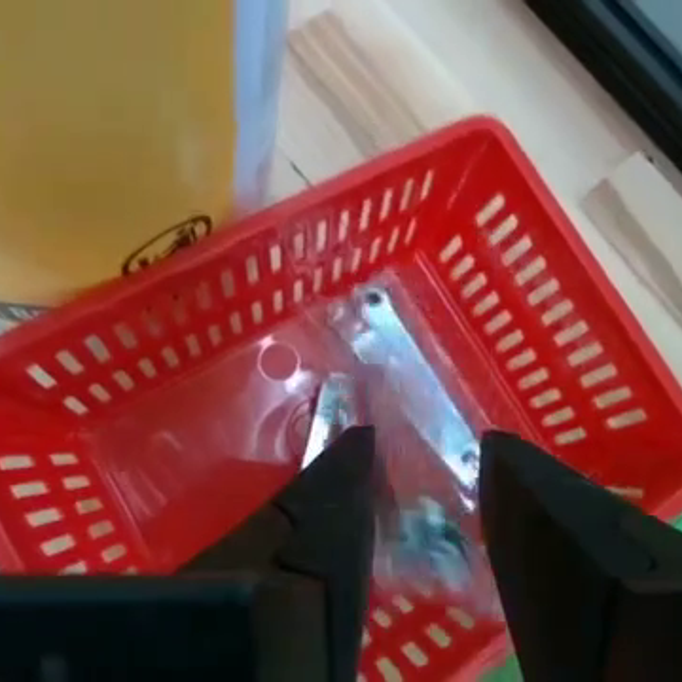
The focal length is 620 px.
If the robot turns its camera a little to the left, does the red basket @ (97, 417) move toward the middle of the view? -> yes
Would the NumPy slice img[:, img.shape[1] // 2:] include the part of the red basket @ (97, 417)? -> no
